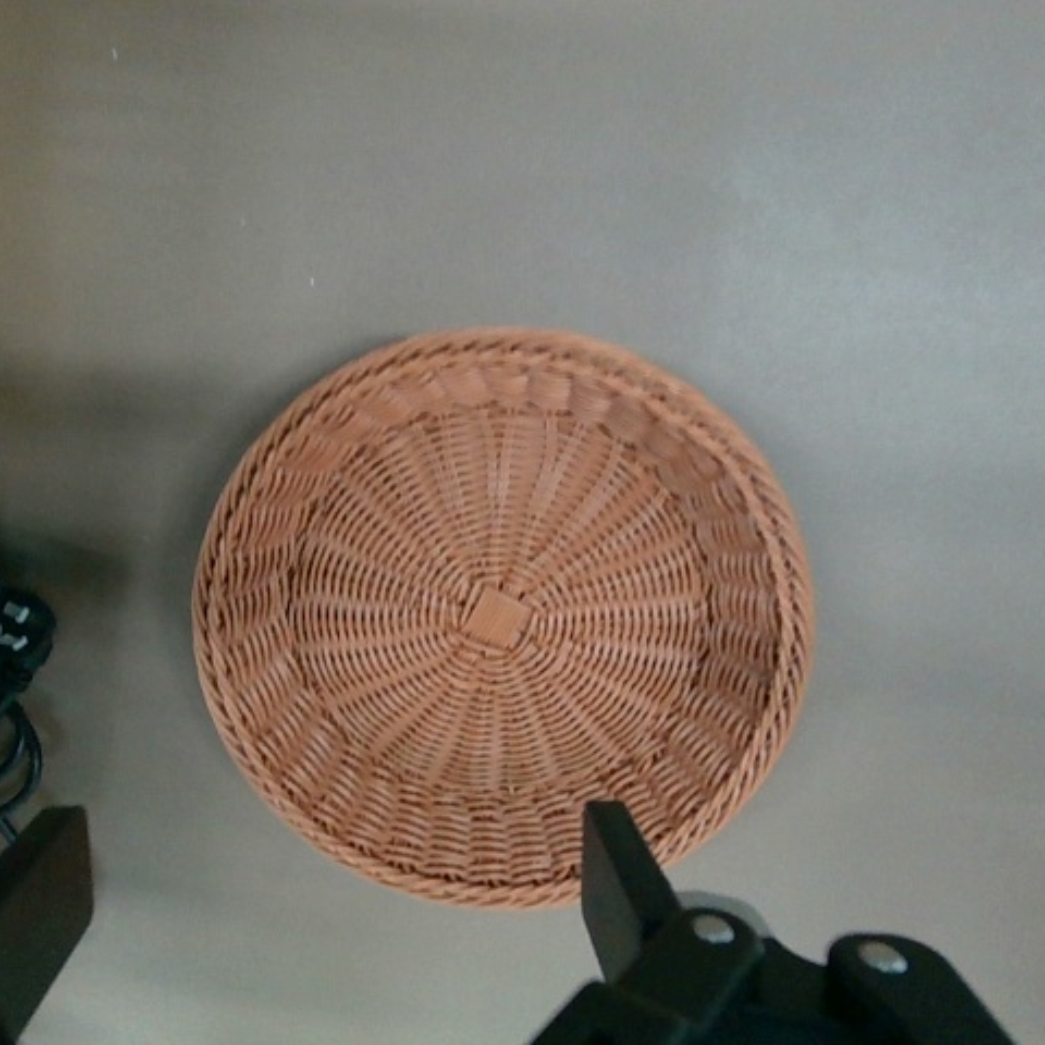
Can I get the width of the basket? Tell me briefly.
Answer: About 28.8 cm.
